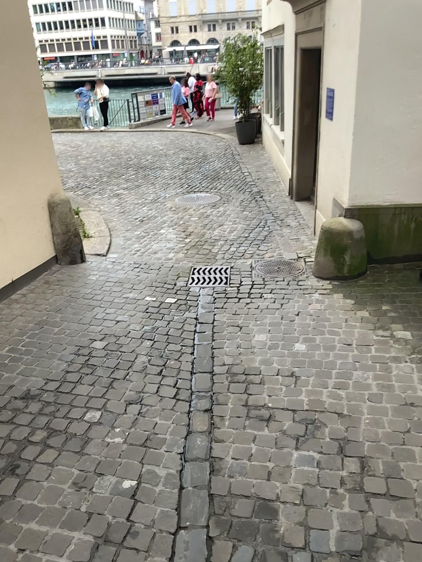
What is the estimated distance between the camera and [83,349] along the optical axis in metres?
3.11

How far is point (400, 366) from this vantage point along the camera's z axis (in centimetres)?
272

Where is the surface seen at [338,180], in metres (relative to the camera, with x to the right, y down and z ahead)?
(1.23, -0.91, 4.50)

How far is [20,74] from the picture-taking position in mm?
3824

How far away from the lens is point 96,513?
1.89 metres

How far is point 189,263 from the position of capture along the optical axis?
467 cm

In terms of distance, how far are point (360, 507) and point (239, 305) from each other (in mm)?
2044

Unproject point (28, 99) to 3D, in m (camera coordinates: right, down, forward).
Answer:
(-1.52, -1.48, 3.93)

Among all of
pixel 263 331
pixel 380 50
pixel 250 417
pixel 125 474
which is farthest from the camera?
pixel 380 50

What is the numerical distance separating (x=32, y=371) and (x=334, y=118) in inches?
137

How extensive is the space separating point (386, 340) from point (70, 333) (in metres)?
2.15

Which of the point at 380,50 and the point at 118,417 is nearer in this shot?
the point at 118,417

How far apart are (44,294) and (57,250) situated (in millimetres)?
702

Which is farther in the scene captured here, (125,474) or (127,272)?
(127,272)

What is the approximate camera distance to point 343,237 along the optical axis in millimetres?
4000

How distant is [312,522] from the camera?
1.79 meters

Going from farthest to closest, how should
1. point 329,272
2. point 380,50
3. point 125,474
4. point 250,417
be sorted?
point 329,272
point 380,50
point 250,417
point 125,474

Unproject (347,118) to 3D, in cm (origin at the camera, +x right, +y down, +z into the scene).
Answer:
(119, -135, 405)

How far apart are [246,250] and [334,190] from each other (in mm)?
1076

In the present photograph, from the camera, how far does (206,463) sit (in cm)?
215

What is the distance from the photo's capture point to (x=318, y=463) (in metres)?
2.07

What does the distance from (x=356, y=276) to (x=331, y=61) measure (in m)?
2.09

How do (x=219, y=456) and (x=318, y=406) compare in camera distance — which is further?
(x=318, y=406)
